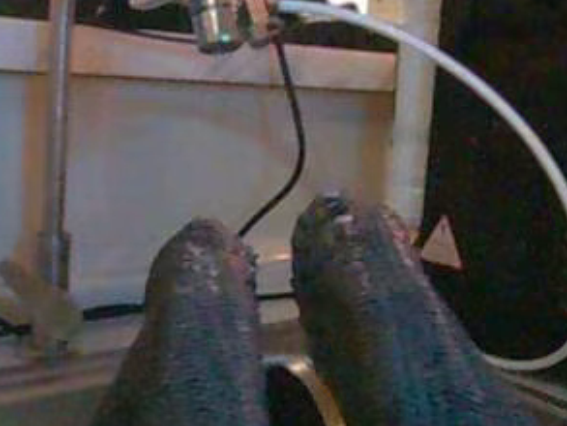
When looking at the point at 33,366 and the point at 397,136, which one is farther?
the point at 397,136

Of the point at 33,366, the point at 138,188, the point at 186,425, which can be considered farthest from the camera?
the point at 138,188

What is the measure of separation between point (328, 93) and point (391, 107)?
8.7 centimetres

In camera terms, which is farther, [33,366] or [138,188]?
[138,188]

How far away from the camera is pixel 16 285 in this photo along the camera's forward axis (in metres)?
0.489

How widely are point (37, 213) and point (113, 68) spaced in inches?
4.77

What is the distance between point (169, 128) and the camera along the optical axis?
24.77 inches

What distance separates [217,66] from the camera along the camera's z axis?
2.080 feet

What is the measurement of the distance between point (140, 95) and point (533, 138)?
0.967ft

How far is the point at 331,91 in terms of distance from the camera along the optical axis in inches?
28.79

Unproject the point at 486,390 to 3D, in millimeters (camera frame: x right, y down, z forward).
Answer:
(17, 15, 67)

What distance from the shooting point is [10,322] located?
0.552m

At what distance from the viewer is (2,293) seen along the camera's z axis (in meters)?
0.553

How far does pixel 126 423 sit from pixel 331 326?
23mm

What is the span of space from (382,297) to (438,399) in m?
0.013

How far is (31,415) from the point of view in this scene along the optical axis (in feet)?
1.639

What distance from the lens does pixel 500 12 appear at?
23.71 inches

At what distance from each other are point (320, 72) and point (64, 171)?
10.67 inches

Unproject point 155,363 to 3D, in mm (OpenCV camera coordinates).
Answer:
(-12, 14, 70)

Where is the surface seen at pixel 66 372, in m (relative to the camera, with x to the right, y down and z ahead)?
(-0.149, 0.110, 0.527)

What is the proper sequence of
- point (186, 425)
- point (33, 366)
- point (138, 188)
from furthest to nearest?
point (138, 188), point (33, 366), point (186, 425)

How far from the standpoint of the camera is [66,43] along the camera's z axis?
0.511m
